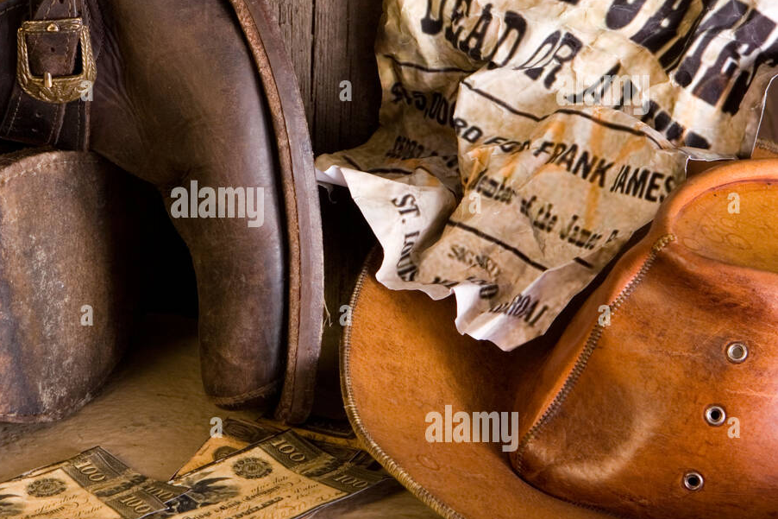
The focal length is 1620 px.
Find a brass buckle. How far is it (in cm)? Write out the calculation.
Location: (48, 81)
Edges: (53, 21), (59, 103)
Size in the image = sqrt((59 - 53)^2 + (103 - 21)^2) = 82 px
Physical size: about 3.7 cm
Distance from the camera = focal length * physical size / size in the image = 1620 * 3.7 / 82 = 73.1 cm
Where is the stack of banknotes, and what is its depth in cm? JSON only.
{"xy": [106, 518], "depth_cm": 68.0}
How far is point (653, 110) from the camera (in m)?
0.759
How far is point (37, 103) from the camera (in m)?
0.742
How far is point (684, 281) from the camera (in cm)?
63.3
